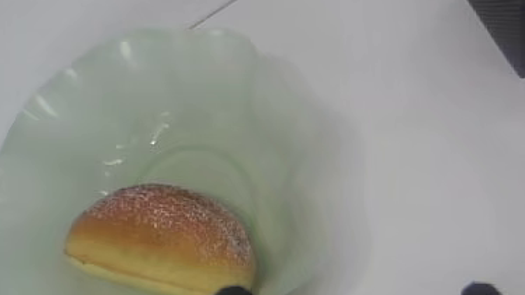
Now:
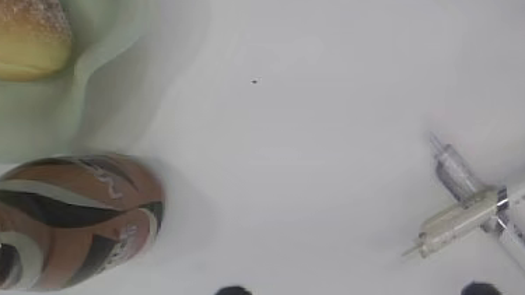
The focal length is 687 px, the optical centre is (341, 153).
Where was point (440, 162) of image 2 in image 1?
out of view
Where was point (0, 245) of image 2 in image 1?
out of view
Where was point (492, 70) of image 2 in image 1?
out of view
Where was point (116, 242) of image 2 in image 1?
out of view
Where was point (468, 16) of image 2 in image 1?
out of view
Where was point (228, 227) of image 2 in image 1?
out of view
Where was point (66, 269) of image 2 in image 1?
out of view
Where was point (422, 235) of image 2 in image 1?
out of view
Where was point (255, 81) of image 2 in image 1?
out of view
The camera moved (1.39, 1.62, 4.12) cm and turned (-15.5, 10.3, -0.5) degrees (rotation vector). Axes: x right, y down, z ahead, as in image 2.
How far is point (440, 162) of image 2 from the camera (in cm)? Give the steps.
In image 1: out of view, so can't triangulate
Depth by eye ≈ 35.5 cm
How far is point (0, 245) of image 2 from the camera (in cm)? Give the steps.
In image 1: out of view, so can't triangulate
Depth by eye ≈ 23.2 cm
